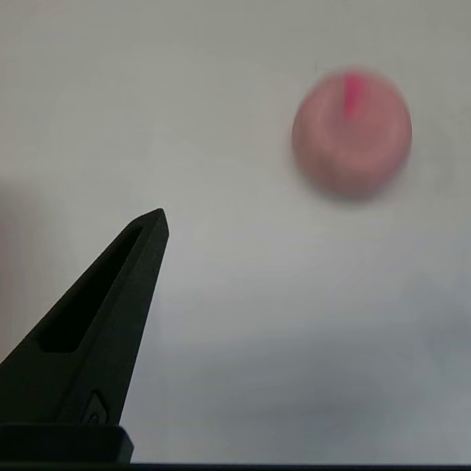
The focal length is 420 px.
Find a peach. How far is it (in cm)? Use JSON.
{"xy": [352, 131], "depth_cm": 20.9}
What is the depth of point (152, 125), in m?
0.246
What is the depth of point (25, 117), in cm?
23.9
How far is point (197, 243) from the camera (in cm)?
23.6
